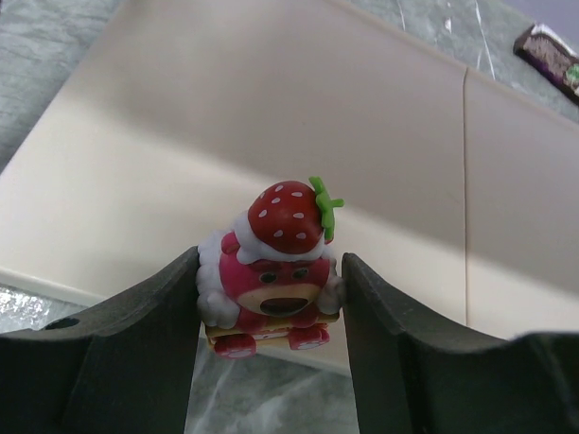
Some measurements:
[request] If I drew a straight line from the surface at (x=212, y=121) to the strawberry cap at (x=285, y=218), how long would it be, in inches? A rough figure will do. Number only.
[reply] 4
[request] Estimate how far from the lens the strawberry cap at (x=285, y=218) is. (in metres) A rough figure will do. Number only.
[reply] 0.11
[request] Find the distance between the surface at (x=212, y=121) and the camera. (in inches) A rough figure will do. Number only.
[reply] 7
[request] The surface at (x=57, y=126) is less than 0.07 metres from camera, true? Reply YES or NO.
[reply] NO
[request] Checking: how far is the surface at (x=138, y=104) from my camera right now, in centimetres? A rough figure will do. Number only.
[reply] 18
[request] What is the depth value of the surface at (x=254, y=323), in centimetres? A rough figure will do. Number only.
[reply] 12
